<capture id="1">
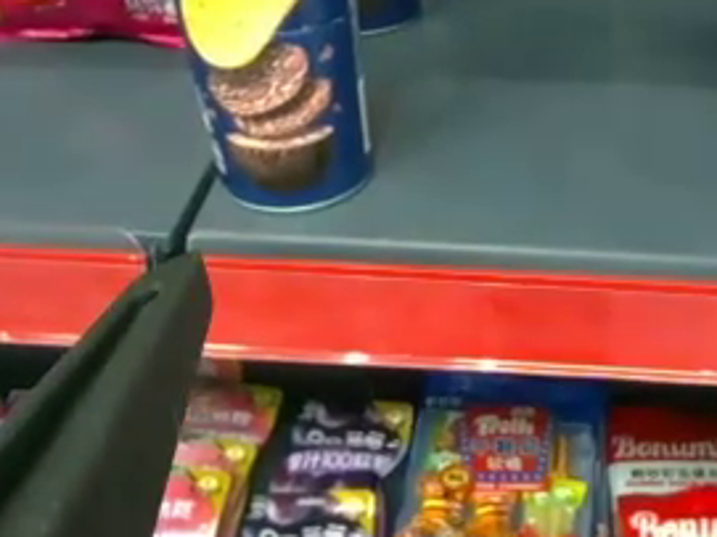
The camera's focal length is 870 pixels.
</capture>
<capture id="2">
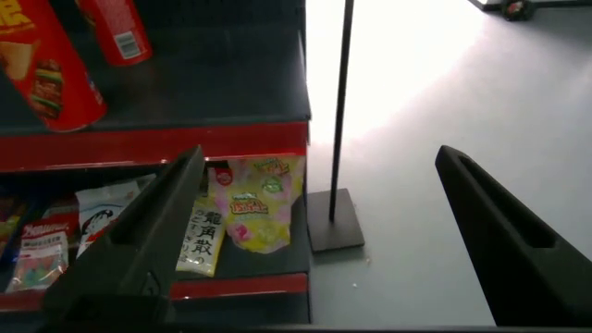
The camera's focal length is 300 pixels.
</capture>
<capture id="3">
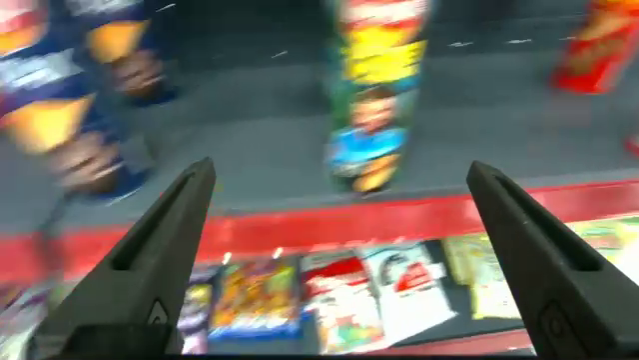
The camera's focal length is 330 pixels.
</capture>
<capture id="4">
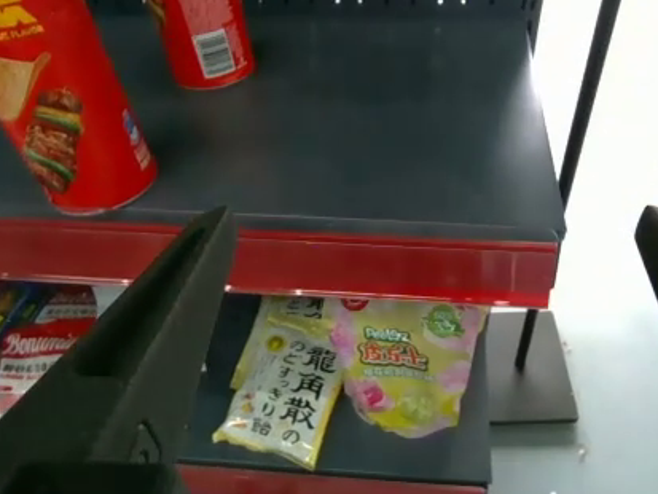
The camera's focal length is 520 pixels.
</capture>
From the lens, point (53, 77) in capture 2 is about 12 inches away.
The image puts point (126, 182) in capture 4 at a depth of 13 inches.
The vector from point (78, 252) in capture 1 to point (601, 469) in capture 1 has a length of 19 inches.
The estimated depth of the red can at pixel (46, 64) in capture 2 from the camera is 11 inches.
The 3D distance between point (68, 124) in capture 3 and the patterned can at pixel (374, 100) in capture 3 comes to 9 inches.
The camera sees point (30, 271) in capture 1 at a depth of 14 inches.
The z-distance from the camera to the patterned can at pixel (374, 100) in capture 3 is 9 inches.
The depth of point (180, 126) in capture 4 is 15 inches.
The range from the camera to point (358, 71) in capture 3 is 8 inches.
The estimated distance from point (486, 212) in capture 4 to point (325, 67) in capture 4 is 8 inches.
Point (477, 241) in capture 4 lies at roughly 11 inches from the camera.
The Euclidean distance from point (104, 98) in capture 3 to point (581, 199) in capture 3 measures 17 inches.
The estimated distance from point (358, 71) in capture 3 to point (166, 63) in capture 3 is 11 inches.
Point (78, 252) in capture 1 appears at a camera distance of 14 inches.
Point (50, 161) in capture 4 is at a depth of 12 inches.
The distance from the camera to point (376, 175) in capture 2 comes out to 59 inches.
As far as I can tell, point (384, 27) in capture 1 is 19 inches from the camera.
